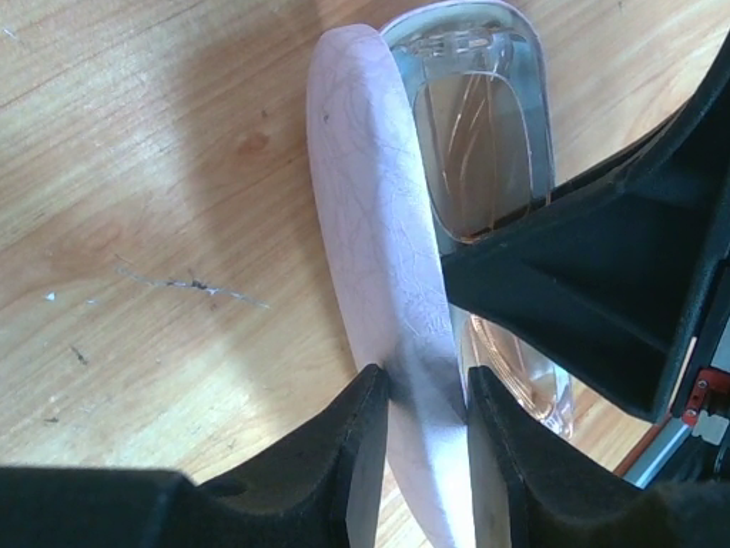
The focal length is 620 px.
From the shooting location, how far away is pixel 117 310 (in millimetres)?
168

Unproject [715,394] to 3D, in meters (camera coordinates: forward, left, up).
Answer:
(0.138, -0.084, -0.029)

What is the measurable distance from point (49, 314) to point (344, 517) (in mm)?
116

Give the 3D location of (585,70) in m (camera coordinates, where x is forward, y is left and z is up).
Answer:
(0.234, -0.086, 0.079)

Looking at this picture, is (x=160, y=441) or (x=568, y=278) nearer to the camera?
(x=568, y=278)

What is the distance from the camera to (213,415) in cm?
19.1

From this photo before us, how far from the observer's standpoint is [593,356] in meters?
0.165

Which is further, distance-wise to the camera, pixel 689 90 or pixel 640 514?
pixel 689 90

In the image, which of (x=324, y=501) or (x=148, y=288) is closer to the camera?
(x=324, y=501)

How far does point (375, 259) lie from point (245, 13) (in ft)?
0.256

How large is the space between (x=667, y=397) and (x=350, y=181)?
0.094m

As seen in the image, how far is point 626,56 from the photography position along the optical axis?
0.798 feet

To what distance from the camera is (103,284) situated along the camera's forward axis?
0.164 meters

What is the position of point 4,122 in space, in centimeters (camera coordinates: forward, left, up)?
(14.4, 7.8, 3.3)

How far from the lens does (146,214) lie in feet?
0.541

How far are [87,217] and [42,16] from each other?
4.5 centimetres

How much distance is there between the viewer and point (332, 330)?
0.673 feet

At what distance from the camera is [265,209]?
0.182 metres

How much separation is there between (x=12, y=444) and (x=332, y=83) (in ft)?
0.398

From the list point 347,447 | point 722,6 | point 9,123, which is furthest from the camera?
point 722,6

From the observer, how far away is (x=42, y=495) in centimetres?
3.4

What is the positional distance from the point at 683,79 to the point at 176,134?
22.5 centimetres

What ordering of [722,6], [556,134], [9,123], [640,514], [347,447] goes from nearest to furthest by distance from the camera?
[640,514] < [347,447] < [9,123] < [556,134] < [722,6]
